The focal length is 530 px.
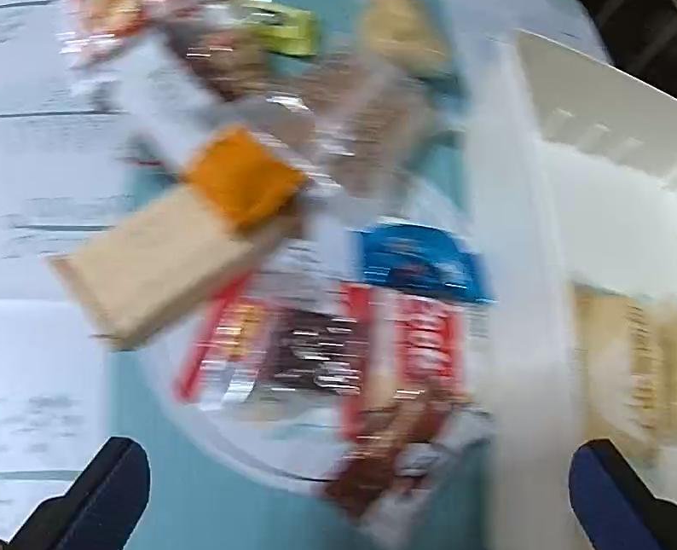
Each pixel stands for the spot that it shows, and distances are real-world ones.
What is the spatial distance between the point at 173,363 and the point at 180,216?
7.5cm

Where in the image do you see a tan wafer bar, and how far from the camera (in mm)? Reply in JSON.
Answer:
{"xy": [161, 267], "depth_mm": 249}

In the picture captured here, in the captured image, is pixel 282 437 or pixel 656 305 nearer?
pixel 282 437

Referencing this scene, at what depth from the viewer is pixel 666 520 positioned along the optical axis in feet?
0.23

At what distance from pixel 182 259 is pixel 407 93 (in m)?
0.16

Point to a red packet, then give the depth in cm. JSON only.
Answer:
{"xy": [408, 377], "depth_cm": 26.2}

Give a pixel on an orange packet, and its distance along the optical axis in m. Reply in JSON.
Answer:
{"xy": [242, 173], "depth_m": 0.258}

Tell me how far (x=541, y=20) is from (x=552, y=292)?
380 mm

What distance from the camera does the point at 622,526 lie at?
0.08 m

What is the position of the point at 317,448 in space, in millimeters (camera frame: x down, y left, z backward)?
(86, 11, -251)

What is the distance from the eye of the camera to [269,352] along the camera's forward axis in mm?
248

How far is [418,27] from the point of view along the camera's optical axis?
34.2cm

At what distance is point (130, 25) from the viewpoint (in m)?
0.26

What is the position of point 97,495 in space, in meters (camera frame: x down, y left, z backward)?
(0.040, 0.044, -0.083)

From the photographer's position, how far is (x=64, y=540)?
0.07 m

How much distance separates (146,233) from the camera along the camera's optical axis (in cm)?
25.5

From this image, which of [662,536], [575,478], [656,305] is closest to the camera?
[662,536]

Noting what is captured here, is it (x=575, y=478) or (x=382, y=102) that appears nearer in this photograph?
(x=575, y=478)

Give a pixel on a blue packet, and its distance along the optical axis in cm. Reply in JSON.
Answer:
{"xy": [417, 254], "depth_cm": 27.9}

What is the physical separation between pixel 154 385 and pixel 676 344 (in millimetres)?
333

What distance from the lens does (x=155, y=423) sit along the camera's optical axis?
9.24 inches
